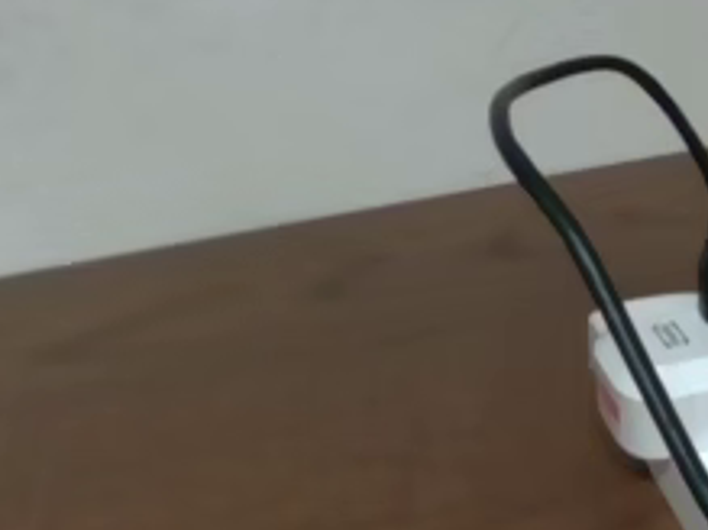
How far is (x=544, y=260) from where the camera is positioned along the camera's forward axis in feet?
1.751

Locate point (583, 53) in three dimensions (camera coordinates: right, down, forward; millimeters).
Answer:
(133, -121, 600)

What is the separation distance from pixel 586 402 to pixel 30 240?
1.157 ft

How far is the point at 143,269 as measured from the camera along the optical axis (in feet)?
1.991

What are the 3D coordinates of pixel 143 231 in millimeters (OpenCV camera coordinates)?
(-119, -19, 627)

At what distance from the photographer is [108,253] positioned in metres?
0.632

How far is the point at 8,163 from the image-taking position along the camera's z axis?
1.982 feet

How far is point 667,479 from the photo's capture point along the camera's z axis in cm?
34.5

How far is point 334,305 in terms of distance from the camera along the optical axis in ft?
1.739

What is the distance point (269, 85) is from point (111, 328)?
0.522 feet

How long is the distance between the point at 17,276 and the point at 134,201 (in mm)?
80

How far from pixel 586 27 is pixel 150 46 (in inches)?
9.47

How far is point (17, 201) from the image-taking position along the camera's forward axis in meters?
0.614

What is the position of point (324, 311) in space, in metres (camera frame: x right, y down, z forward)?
(-0.013, 0.024, 0.524)

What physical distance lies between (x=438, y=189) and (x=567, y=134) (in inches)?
3.29

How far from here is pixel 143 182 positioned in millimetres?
615

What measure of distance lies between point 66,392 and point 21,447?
40 millimetres

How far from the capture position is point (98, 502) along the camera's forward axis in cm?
41.7
